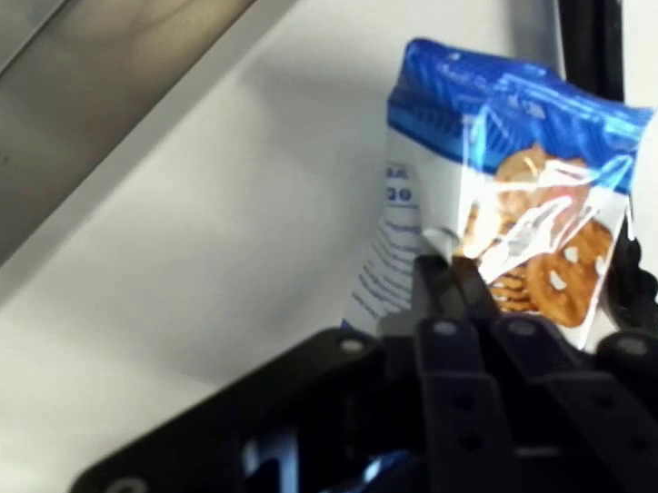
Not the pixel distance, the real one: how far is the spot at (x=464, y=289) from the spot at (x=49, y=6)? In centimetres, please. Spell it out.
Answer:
Twenty-seven centimetres.
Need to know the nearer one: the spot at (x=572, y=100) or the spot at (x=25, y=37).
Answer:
The spot at (x=572, y=100).
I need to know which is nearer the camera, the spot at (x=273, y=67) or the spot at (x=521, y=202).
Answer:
The spot at (x=521, y=202).
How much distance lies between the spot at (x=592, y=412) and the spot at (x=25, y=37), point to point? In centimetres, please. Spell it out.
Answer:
Thirty-two centimetres.
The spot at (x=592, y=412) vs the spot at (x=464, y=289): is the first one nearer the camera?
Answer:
Yes.
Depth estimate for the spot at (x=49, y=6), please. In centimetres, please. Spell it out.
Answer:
Thirty-two centimetres.
